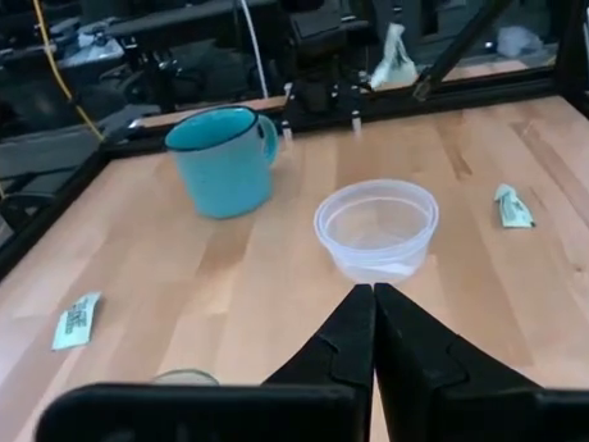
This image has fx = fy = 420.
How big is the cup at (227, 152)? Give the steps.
Real size: about 13.2 cm
Edges: (208, 110), (254, 209)
Size in the image = sqrt((254 - 208)^2 + (209 - 110)^2) = 109 px
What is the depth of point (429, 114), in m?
0.62
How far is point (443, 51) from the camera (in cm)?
60.3
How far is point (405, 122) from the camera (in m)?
0.61
